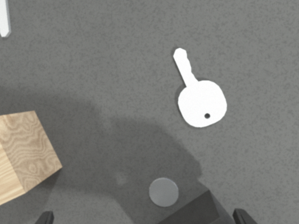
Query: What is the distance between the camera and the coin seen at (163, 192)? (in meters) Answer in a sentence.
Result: From where the picture was taken, the coin seen at (163, 192) is about 0.164 m away.
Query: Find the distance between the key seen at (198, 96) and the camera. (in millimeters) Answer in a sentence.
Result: The distance from the camera to the key seen at (198, 96) is 156 mm.
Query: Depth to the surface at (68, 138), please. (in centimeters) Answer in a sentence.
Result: The surface at (68, 138) has a depth from the camera of 16.9 cm.
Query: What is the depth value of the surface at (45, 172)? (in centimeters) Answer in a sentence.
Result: Seen from the camera, the surface at (45, 172) lies at a depth of 15.0 cm.
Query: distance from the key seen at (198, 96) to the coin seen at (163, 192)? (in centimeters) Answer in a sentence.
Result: The vector from the key seen at (198, 96) to the coin seen at (163, 192) has a length of 6.8 cm.
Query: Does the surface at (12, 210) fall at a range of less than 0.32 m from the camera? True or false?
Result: true
